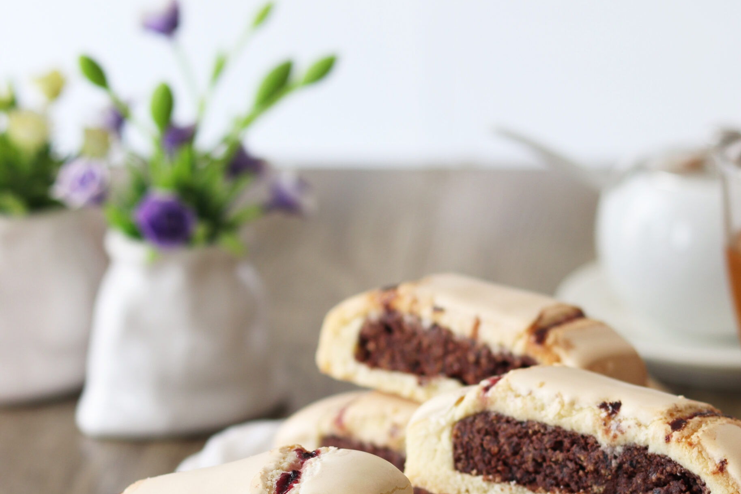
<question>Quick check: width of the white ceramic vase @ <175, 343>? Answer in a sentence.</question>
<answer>The estimated width of the white ceramic vase @ <175, 343> is 6.5 cm.</answer>
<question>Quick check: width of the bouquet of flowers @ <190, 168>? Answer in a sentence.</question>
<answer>The estimated width of the bouquet of flowers @ <190, 168> is 8.2 cm.</answer>
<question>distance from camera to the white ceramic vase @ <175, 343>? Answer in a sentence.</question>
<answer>The white ceramic vase @ <175, 343> lies at roughly 59.8 cm from the camera.</answer>
